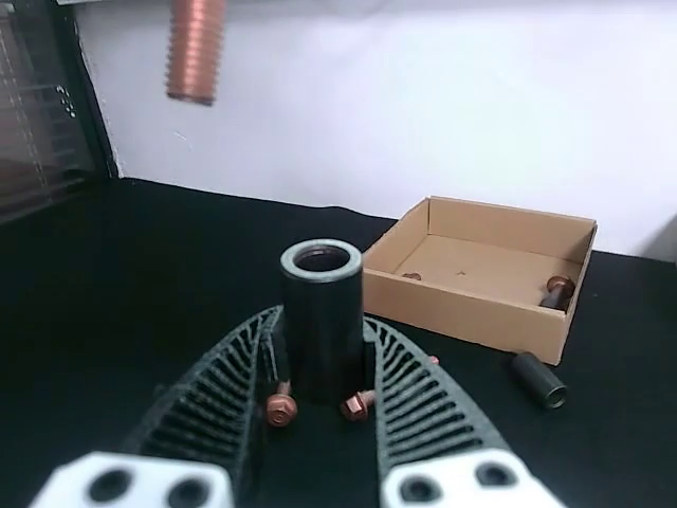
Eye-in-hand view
Width-wise, the black sleeve at (322,318) comes in at 0.8 in.
The physical length of the black sleeve at (322,318) comes to roughly 1.6 in.
The image puts the black sleeve at (322,318) at a depth of 4.3 in.
